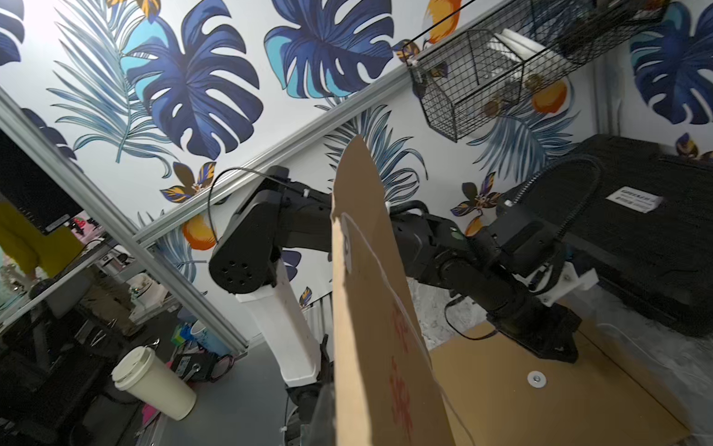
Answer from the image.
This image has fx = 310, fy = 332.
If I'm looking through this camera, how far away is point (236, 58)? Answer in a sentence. The scene depth at point (236, 58) is 0.551 m.
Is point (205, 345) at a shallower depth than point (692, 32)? Nope
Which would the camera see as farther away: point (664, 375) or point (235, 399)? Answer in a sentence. For point (664, 375) versus point (235, 399), the deeper object is point (235, 399).
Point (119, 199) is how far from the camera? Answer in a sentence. The scene depth at point (119, 199) is 0.614 m.
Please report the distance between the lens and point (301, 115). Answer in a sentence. From the viewpoint of this photo, point (301, 115) is 0.614 m away.
